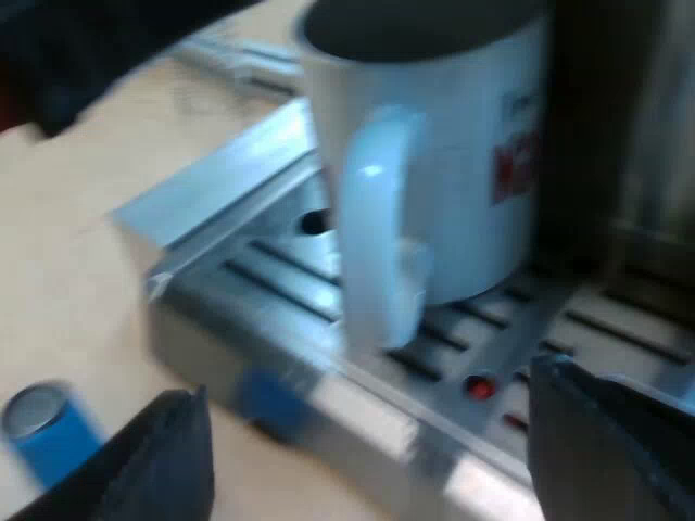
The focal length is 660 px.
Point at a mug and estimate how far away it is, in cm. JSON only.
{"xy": [426, 91], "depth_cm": 18.7}
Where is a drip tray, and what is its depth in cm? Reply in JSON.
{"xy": [424, 422], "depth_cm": 20.7}
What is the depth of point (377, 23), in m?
0.231
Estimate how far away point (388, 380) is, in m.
0.222
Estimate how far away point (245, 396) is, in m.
0.259
